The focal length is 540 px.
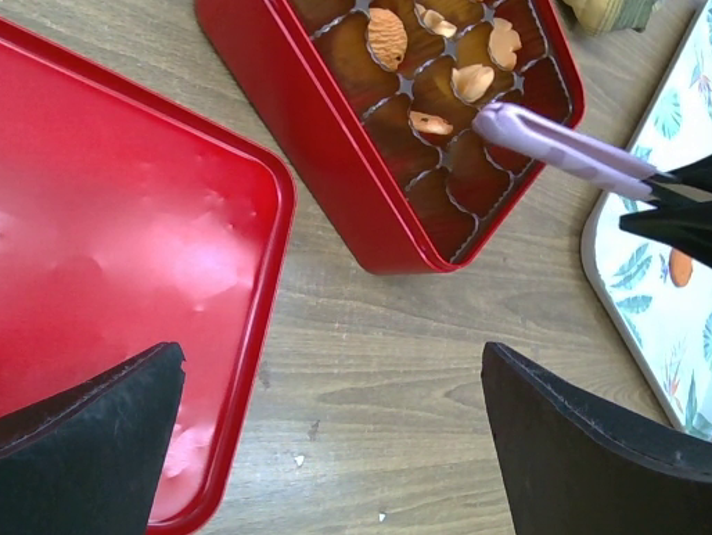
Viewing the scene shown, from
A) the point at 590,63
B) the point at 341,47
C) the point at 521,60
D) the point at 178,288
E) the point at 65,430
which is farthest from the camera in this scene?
the point at 590,63

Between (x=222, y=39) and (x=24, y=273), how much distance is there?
0.136 m

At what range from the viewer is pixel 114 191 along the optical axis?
9.22 inches

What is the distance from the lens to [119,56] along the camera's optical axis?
239 mm

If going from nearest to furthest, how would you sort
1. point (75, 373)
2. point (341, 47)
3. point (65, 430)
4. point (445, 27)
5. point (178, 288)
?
point (65, 430)
point (75, 373)
point (178, 288)
point (341, 47)
point (445, 27)

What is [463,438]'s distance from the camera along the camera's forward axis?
1.173ft

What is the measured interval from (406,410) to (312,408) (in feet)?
0.226

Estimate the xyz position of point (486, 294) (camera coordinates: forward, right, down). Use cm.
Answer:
(38.0, 9.1, 1.9)

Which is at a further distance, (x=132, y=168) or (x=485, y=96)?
(x=485, y=96)

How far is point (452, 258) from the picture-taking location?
0.289 meters

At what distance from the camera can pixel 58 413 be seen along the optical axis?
0.094 m

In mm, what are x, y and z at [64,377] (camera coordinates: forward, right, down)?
(217, -119, 45)

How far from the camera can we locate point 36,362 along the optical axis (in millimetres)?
212

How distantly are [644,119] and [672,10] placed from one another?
176 mm

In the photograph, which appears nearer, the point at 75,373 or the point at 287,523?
the point at 75,373

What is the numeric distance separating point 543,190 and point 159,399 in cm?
36.6

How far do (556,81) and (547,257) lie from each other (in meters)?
0.134

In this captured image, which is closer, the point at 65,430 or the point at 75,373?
the point at 65,430

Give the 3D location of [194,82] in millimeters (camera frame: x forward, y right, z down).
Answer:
(260, -77, -88)

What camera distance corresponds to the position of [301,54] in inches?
9.21

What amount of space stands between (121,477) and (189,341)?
0.142m

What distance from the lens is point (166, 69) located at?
25.2 centimetres

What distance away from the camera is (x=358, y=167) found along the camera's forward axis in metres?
0.259
